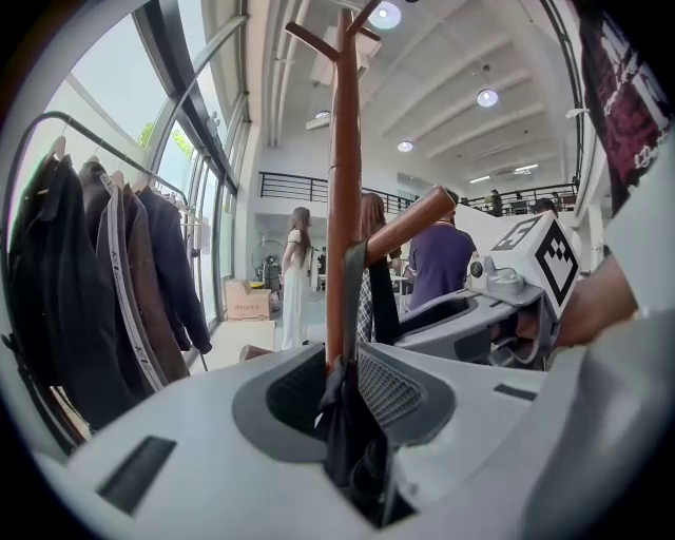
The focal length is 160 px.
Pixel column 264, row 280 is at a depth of 10.6 ft.
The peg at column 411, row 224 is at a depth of 0.3 ft.
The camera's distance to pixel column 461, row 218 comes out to 13.5 ft.
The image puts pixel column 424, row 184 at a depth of 18.5 ft.
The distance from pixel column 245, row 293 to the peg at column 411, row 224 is 9.2 ft.
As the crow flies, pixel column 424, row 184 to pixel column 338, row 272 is 24.1 ft.
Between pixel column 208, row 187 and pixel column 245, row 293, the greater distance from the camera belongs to pixel column 245, row 293.
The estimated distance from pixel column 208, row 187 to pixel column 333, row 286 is 8.7 ft.
